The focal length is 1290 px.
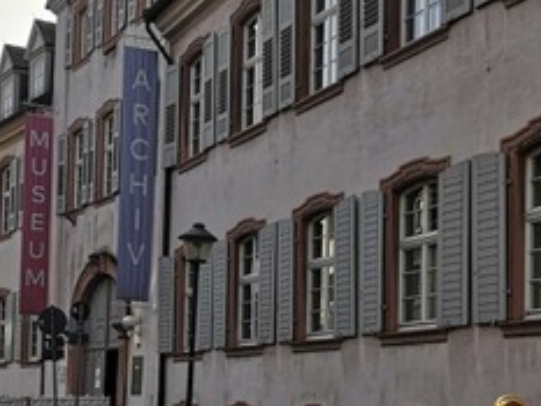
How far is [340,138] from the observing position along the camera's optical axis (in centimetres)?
1757

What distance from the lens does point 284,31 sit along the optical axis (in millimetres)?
19787

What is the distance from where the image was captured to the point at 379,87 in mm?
16557

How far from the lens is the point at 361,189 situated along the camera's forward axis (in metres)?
16.9

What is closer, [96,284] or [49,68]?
[96,284]

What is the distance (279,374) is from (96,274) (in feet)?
36.5

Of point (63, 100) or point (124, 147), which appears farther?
point (63, 100)

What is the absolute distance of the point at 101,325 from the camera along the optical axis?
95.6 ft

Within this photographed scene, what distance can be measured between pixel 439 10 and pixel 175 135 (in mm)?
9961

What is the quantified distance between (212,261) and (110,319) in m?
6.82

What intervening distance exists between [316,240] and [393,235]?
284cm

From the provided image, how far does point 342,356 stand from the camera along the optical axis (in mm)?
16860

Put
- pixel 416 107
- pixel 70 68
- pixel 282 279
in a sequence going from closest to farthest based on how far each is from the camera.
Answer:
pixel 416 107 → pixel 282 279 → pixel 70 68

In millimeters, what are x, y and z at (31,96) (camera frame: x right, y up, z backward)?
(-7013, 3127, -38305)

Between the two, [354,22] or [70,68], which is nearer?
[354,22]

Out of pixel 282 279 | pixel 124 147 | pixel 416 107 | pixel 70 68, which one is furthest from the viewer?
pixel 70 68

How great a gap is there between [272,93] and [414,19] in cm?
424

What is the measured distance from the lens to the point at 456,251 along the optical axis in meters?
13.9

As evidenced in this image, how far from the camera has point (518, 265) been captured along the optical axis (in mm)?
13046

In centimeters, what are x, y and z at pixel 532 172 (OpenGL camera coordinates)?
(268, 31, -1317)

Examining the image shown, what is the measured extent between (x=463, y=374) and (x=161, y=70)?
1317 cm

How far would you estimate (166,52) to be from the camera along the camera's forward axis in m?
25.2

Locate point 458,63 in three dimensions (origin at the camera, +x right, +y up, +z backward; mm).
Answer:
(2117, 1566, -14554)
